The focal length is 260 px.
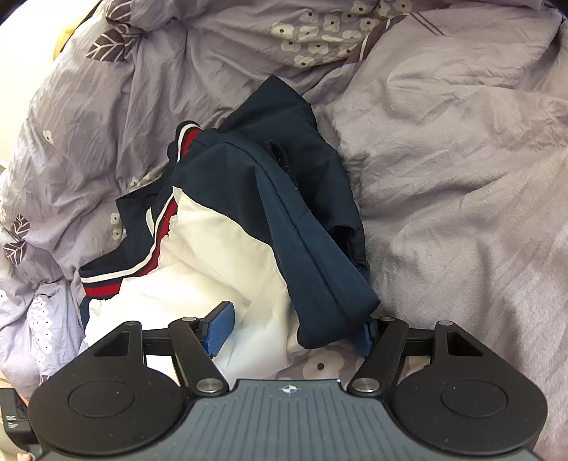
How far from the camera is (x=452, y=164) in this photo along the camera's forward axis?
0.395 feet

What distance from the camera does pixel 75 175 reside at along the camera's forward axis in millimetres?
345

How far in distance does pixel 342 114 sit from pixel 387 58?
0.07 meters

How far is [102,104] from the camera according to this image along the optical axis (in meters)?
0.28

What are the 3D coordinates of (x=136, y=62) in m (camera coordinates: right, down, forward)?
(-0.215, -0.254, 0.261)

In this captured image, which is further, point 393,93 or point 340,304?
point 393,93

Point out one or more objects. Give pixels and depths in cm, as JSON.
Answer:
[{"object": "lilac duvet", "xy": [443, 177], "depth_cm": 12.0}, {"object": "navy sleeve", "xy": [319, 270], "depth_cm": 10.1}]

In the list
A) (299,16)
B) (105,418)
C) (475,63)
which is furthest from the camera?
(299,16)

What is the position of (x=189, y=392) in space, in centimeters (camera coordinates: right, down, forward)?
(-2.5, 3.6, 5.6)

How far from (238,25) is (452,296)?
31.6 cm

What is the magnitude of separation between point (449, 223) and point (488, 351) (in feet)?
0.22

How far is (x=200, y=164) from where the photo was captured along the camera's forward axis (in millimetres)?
150

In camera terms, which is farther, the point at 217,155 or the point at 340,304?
the point at 217,155

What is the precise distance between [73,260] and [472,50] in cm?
63.3

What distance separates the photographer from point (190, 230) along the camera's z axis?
0.15 m

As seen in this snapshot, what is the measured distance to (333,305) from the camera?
9.9 cm

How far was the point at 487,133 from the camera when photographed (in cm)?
11.5

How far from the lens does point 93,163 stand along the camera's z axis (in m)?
0.35
